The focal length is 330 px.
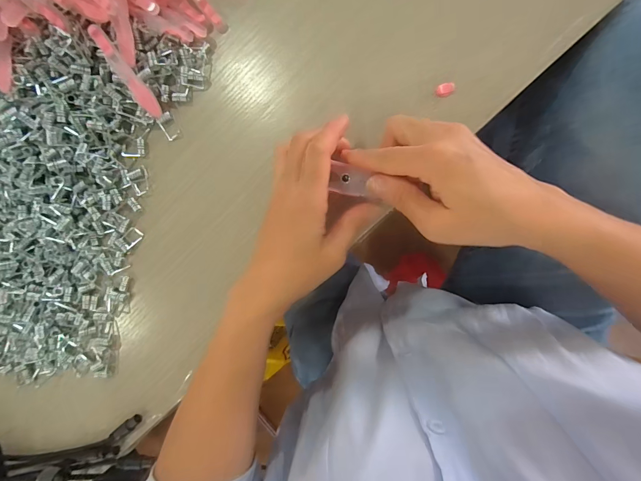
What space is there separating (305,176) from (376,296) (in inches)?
9.94

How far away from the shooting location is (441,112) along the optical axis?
0.263 meters

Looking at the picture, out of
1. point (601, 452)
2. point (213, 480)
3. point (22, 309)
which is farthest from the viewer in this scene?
point (22, 309)

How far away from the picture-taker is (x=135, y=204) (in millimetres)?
300

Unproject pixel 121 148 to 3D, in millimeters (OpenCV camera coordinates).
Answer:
(-182, -84, 298)

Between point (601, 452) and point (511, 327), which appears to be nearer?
point (601, 452)

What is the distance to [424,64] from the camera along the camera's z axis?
0.868 feet

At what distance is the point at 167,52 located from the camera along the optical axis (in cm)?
28.3

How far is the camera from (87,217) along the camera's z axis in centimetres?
29.8

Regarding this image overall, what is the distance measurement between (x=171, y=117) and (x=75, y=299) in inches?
7.52

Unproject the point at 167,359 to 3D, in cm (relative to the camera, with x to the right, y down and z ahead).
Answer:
(-14.5, 11.3, 31.0)

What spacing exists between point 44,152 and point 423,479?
0.372 m

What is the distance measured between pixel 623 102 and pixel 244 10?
1.021 ft

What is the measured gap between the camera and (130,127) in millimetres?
297

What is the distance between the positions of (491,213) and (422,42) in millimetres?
161

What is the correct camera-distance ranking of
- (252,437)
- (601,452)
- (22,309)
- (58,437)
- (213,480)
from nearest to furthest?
(601,452) → (213,480) → (252,437) → (22,309) → (58,437)

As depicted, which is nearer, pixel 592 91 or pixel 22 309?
pixel 592 91

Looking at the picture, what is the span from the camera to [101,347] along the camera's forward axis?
0.304 metres

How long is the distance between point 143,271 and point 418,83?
0.962 feet

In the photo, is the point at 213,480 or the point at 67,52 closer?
the point at 213,480

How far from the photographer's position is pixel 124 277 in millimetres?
305

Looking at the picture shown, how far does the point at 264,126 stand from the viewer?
11.08 inches

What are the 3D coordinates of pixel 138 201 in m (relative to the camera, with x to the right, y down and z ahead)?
(-0.167, -0.036, 0.300)
